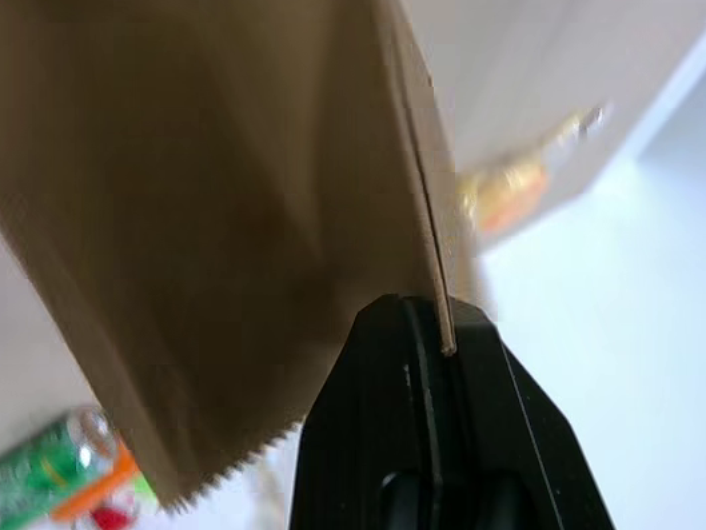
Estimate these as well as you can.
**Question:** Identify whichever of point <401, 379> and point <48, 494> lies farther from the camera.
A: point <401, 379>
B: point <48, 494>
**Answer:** B

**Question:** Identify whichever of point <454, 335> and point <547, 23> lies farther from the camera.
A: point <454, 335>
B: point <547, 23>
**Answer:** B

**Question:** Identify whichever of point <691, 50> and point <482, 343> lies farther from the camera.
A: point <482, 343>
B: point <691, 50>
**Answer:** B

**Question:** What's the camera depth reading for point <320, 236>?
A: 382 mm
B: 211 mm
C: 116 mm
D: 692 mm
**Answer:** C

